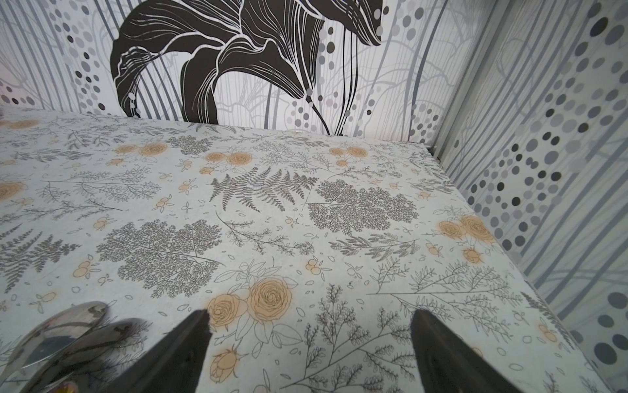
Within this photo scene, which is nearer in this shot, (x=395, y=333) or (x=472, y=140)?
(x=395, y=333)

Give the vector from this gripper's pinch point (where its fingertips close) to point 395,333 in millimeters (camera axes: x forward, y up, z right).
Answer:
(91, -57, 71)

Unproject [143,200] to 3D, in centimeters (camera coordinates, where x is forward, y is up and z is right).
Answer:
(27.8, -0.5, -21.2)

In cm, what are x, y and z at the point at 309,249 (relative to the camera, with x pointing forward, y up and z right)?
(24.3, -5.4, -0.2)

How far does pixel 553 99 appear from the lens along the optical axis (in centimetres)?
27.8

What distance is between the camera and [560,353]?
0.185 metres

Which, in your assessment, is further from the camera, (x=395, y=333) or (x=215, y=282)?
(x=215, y=282)

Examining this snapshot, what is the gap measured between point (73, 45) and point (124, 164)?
0.258m

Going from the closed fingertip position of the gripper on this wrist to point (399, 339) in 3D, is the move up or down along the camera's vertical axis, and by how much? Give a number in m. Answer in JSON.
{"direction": "down", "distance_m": 0.060}

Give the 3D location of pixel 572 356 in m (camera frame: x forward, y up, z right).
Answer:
(0.184, -0.125, 0.219)

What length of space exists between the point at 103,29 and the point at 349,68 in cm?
43.3

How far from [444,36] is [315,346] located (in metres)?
0.476

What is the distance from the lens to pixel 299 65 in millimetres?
405

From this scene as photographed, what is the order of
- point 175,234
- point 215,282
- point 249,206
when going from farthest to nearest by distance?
1. point 249,206
2. point 175,234
3. point 215,282

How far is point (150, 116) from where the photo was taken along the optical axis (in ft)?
1.504

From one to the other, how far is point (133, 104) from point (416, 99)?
1.864 ft

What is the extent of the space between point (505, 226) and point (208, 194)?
434 millimetres

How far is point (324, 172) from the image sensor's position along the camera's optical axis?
0.357m

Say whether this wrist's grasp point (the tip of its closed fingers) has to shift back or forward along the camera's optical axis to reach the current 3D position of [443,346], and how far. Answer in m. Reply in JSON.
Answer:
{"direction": "back", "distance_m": 0.021}

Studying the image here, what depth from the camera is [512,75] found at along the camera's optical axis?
0.335 m

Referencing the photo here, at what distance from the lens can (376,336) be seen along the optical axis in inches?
7.22

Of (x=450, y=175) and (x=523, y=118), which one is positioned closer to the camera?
(x=523, y=118)

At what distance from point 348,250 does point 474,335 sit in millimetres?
127

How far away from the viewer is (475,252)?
0.258 metres

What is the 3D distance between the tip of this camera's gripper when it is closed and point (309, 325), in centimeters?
10.4

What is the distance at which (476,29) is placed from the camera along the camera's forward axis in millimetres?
370

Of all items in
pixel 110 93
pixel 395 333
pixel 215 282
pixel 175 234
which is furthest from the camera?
pixel 110 93
